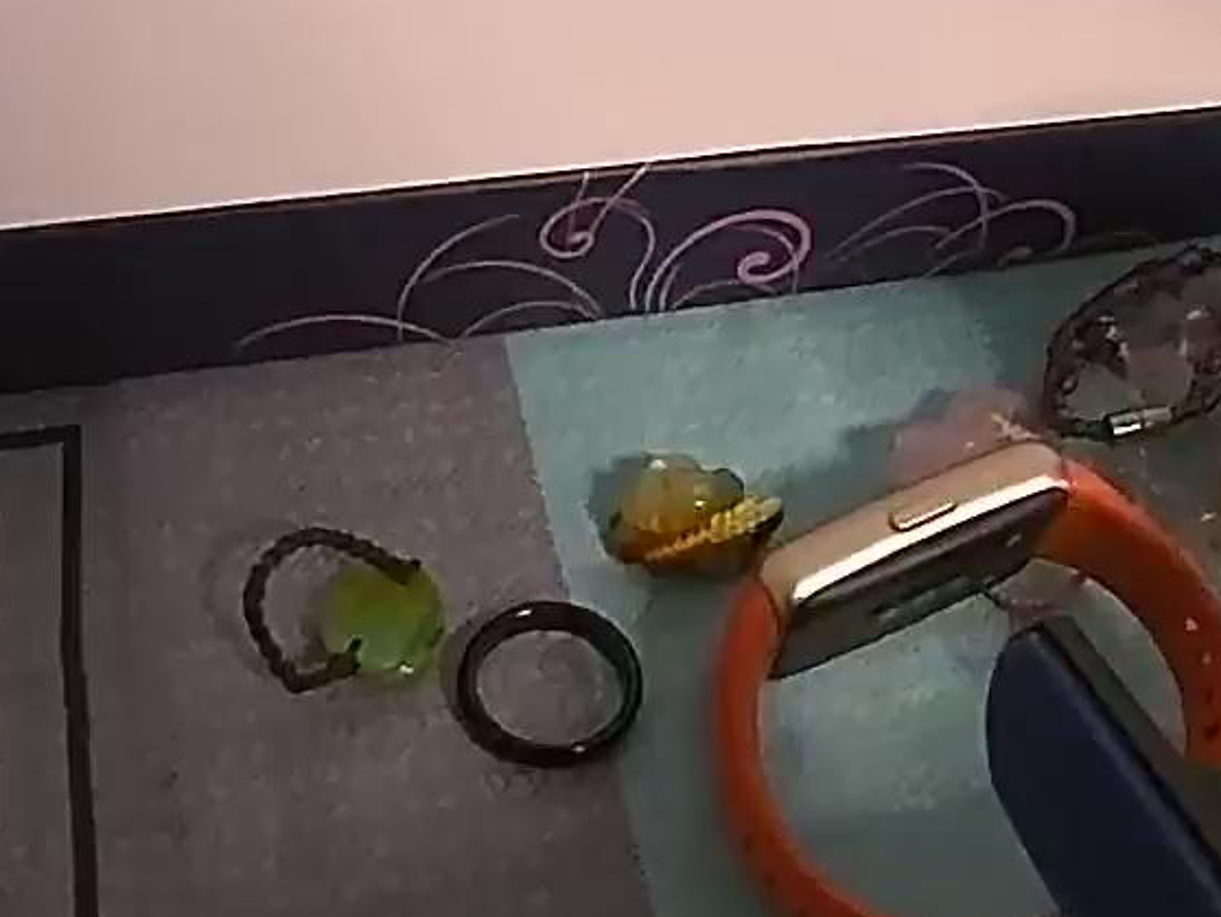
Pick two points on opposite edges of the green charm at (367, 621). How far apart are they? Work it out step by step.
True size ≈ 1.7 cm
Opposite edges: (309, 617), (444, 627)
Size in pixels = sqrt((444 - 309)^2 + (627 - 617)^2) = 135 px
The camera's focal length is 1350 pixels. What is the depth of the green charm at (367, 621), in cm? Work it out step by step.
Depth = focal length * true size / size in pixels = 1350 * 1.7 / 135 = 17.0 cm
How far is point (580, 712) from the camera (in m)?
0.157
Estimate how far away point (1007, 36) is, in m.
0.252
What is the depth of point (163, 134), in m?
0.228
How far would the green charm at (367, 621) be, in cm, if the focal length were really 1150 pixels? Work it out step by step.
Depth = focal length * true size / size in pixels = 1150 * 1.7 / 135 = 14.5 cm
